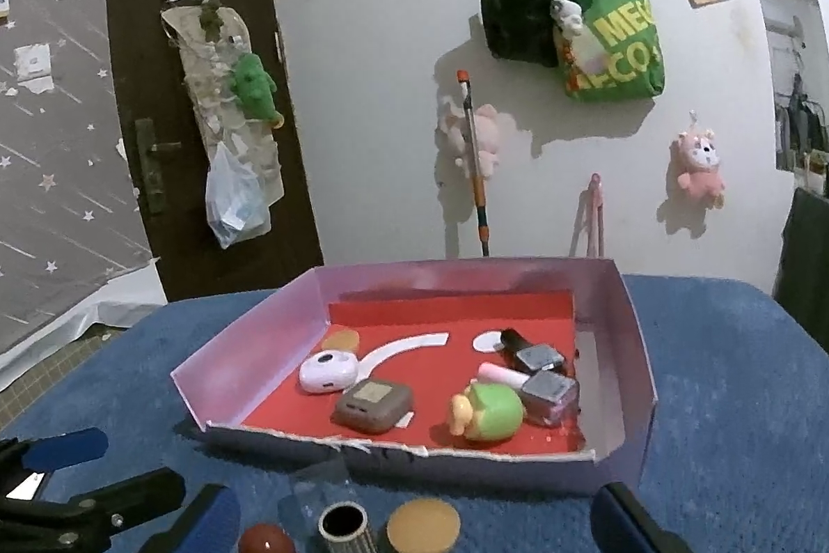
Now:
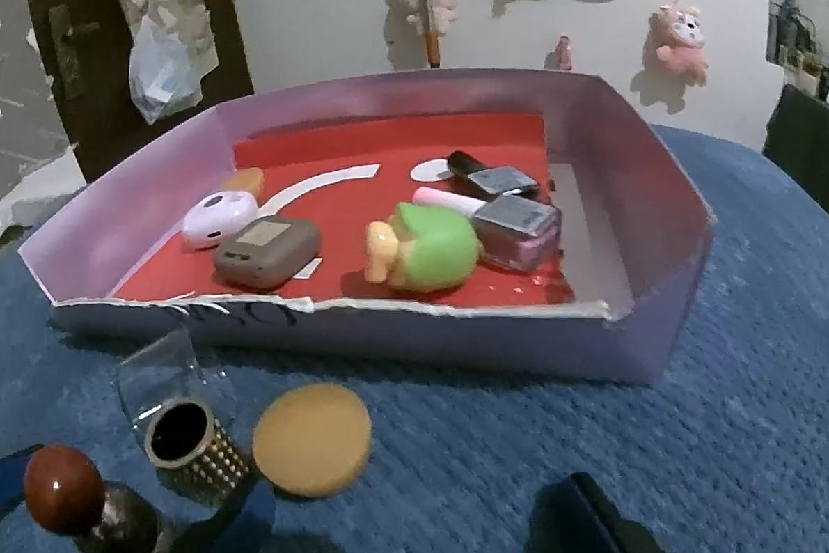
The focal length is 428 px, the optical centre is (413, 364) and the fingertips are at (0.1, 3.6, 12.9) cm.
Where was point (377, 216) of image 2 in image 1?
[456, 387]
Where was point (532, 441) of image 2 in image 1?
[553, 532]
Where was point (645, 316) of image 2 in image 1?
[619, 457]
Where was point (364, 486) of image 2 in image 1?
out of view
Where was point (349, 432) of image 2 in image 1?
[447, 525]
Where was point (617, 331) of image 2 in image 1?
[603, 467]
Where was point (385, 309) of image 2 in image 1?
[469, 456]
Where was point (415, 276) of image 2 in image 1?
[484, 433]
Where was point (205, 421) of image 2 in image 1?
[362, 516]
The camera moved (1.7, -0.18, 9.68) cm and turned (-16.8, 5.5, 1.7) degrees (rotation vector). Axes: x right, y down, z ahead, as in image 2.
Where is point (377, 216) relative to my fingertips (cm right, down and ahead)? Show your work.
Match in image 1: (456, 387)
Lens distortion: too large to triangulate
Depth ≈ 23.8 cm
Right of the camera ≈ -2.1 cm
Down from the camera ≈ -8.6 cm
Offset = (right, down, depth) − fingertips = (-2.1, -8.6, 23.8) − (0.1, 3.6, 12.9) = (-2.2, -12.2, 10.9) cm
Would closing now pinch that exact spot? no
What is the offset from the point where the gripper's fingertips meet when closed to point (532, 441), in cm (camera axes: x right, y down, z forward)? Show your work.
Match in image 1: (553, 532)
Lens distortion: too large to triangulate
Depth ≈ 13.1 cm
Right of the camera ≈ 3.8 cm
Down from the camera ≈ 2.4 cm
Offset = (right, down, depth) − fingertips = (3.8, 2.4, 13.1) − (0.1, 3.6, 12.9) = (3.7, -1.2, 0.2) cm
Would closing now pinch that exact spot? maybe
